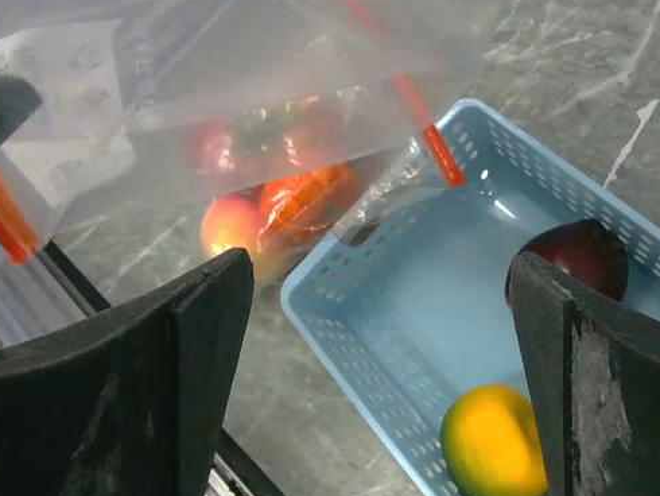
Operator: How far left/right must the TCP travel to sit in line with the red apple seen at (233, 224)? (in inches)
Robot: 5.3 in to the left
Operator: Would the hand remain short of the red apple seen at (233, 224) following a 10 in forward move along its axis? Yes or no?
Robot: No
